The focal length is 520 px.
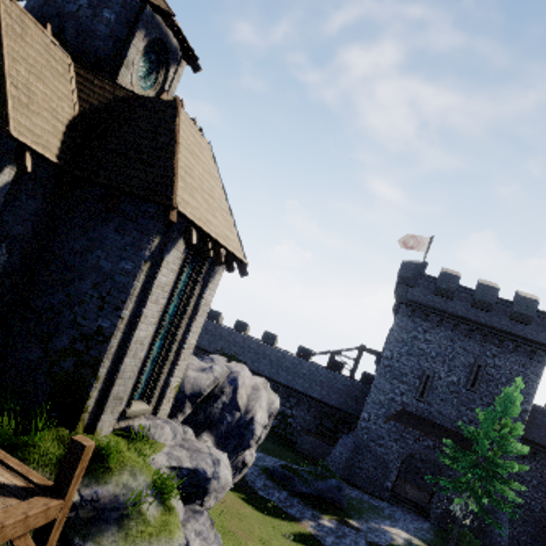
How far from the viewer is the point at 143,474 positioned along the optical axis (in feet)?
37.0

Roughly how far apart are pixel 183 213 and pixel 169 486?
6.24 meters

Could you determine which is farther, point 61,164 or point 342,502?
point 342,502

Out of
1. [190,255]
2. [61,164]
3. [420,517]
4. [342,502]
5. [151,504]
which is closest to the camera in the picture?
[151,504]

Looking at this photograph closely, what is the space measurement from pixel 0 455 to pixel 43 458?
103cm

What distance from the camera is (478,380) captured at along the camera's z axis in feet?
134

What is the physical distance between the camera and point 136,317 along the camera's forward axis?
1259cm

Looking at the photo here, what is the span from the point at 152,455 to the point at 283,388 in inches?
1304

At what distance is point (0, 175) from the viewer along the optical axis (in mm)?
10491

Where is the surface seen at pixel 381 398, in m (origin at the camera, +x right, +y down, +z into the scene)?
(7.65, 9.32, 41.87)

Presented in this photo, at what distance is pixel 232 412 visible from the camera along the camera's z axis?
19010 mm

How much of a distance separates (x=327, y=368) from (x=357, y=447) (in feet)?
24.4

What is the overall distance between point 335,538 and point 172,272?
1905 centimetres

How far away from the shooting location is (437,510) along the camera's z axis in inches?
1570

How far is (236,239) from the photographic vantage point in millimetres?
17767

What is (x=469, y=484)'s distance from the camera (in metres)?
32.3

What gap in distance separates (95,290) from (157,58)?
29.3 ft

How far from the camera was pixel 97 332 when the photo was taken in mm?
12083

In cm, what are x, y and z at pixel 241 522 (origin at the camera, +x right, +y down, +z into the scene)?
(-151, 1026, 2206)

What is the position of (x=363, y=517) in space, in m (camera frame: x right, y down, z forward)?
(4.84, 14.07, 32.25)

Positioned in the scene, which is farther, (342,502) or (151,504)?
(342,502)

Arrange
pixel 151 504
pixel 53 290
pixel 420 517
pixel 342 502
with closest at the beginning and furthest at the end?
1. pixel 151 504
2. pixel 53 290
3. pixel 342 502
4. pixel 420 517

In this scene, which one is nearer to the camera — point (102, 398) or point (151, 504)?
point (151, 504)
